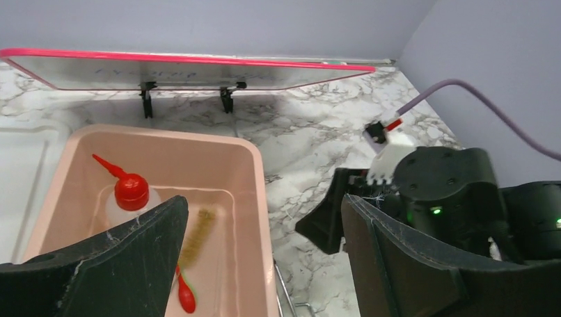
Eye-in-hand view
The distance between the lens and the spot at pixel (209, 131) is 57.0 centimeters.
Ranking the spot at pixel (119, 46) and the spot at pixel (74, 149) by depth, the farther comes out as the spot at pixel (119, 46).
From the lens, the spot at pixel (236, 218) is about 42.7 centimeters away.
